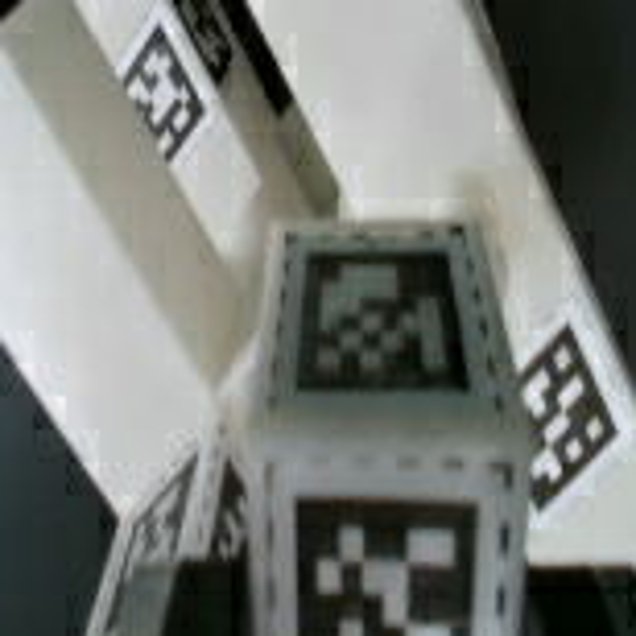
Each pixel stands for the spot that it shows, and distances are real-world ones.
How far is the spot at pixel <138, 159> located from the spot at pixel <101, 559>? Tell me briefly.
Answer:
Roughly 0.168 m in a straight line.
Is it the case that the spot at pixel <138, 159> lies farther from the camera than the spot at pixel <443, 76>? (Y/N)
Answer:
Y
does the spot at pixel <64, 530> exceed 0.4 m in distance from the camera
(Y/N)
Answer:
N
